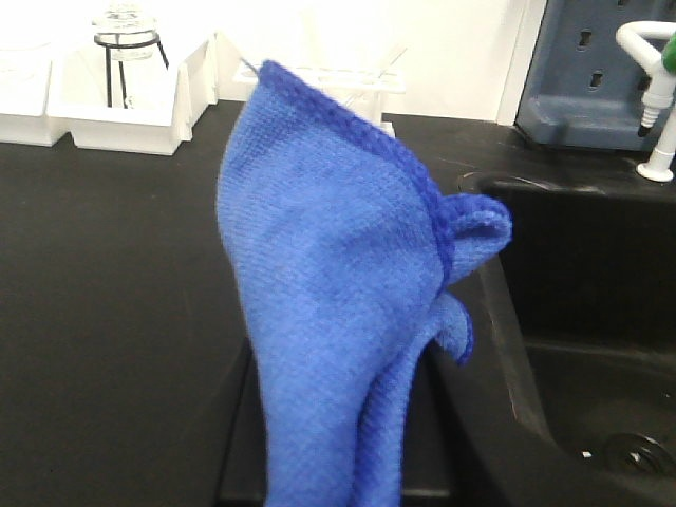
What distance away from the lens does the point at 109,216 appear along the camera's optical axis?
569mm

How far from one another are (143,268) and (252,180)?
1.396 ft

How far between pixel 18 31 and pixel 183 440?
0.89m

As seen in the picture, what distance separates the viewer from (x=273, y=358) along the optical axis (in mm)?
93

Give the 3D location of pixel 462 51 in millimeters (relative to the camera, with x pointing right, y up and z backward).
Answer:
(189, 278, -793)

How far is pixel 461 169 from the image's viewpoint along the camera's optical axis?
2.308 ft

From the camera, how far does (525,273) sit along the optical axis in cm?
74.8

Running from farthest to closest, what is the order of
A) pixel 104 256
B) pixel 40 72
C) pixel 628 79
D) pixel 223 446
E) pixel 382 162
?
pixel 628 79, pixel 40 72, pixel 104 256, pixel 382 162, pixel 223 446

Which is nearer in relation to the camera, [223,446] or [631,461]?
[223,446]

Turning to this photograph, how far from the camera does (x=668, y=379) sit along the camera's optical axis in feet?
2.54

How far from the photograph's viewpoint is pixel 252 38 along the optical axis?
80.1 centimetres

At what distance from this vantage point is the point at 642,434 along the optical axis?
2.350 ft

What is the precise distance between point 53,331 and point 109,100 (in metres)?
0.36

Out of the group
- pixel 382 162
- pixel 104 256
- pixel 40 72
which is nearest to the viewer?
pixel 382 162

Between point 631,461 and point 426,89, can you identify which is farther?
point 426,89

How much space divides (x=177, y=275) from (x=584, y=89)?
643mm

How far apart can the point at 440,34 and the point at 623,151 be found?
31.3cm

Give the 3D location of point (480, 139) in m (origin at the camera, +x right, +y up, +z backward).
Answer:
(0.214, 0.143, -0.784)

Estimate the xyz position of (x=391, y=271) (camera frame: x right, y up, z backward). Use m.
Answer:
(0.011, -0.007, -0.103)

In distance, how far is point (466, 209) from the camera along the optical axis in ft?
0.39

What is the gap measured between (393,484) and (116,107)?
0.72 metres

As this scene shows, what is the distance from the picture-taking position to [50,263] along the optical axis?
0.50 meters

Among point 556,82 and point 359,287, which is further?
point 556,82
